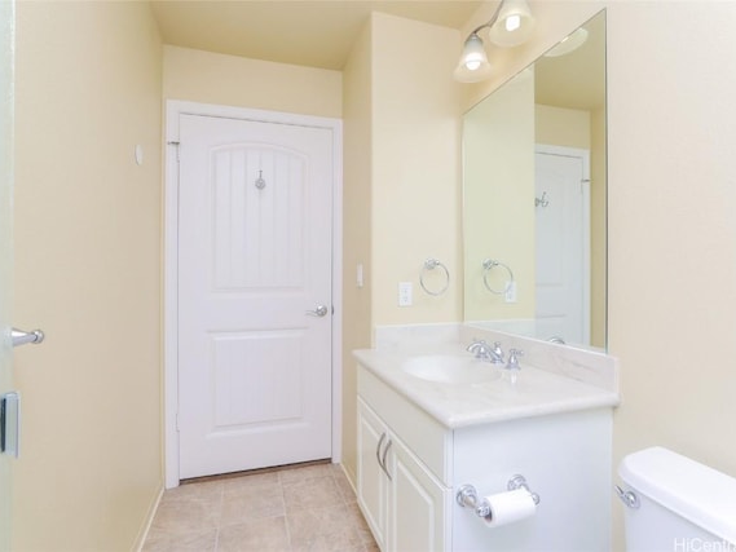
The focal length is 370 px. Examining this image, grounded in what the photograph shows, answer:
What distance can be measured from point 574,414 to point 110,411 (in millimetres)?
1504

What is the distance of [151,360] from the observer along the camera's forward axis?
186 cm

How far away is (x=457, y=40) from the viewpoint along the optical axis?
186 cm

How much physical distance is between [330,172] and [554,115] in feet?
4.24

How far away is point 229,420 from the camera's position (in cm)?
215

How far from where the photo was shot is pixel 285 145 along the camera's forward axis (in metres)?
2.21

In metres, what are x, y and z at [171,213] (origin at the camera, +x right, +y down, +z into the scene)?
(-1.08, -0.34, 2.03)

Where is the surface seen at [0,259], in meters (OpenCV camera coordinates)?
(-0.47, -0.02, 0.47)

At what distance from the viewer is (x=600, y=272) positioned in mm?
1180

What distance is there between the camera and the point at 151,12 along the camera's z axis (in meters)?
1.75

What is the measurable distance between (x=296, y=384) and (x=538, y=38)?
6.82 ft

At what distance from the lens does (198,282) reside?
209cm

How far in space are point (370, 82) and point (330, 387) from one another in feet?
5.62

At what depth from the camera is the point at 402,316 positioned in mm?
1768

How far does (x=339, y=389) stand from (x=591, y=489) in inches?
57.6

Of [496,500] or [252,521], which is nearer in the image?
[496,500]

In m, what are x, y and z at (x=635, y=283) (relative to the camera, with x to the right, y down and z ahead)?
(0.77, 0.02, 1.06)

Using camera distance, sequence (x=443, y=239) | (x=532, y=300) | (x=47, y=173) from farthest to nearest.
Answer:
(x=443, y=239)
(x=532, y=300)
(x=47, y=173)

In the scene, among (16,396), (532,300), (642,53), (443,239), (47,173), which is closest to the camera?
(16,396)

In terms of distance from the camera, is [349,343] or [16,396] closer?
[16,396]

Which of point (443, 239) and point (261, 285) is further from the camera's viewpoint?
point (261, 285)

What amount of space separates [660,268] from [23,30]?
1.60 metres

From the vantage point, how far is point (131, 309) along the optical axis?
1.53 metres
